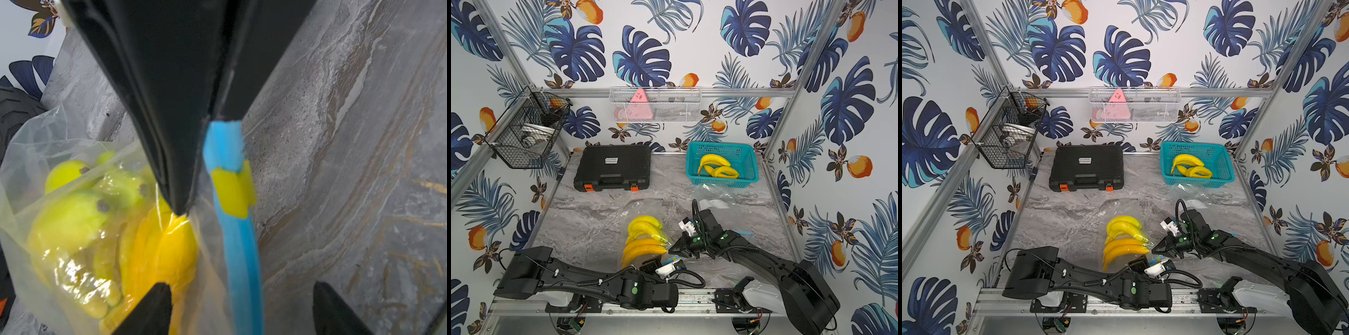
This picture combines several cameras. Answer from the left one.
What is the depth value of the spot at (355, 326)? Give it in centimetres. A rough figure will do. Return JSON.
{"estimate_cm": 7}
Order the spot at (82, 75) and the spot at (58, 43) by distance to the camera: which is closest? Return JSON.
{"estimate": "spot at (82, 75)"}
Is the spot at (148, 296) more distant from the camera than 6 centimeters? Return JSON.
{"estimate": true}
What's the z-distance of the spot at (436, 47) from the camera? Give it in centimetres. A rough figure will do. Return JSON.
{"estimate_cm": 14}
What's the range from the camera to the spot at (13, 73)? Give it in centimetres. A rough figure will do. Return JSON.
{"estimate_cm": 54}
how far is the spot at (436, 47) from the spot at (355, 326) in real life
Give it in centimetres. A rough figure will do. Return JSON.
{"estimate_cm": 16}
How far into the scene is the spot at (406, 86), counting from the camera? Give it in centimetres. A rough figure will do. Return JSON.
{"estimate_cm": 14}
